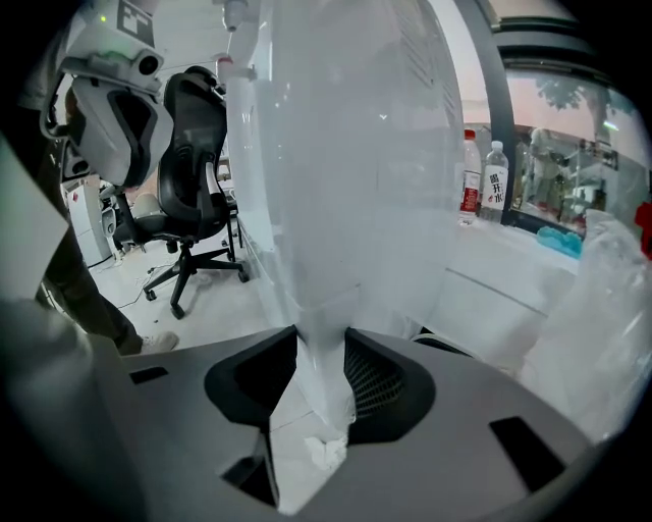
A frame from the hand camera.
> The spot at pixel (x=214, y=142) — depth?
58 cm
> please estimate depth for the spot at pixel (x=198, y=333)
47 cm
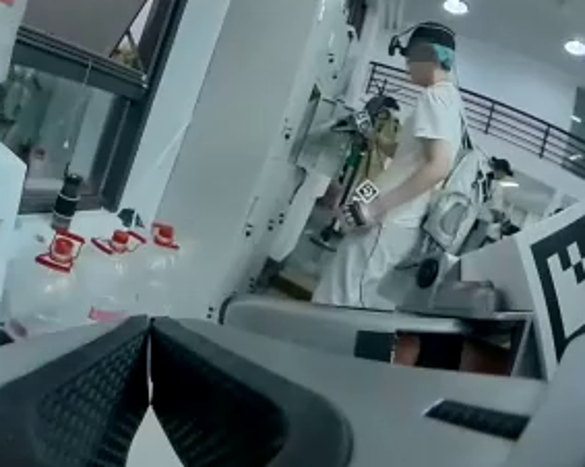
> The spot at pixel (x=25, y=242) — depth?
84 cm
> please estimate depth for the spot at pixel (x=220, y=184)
135 cm
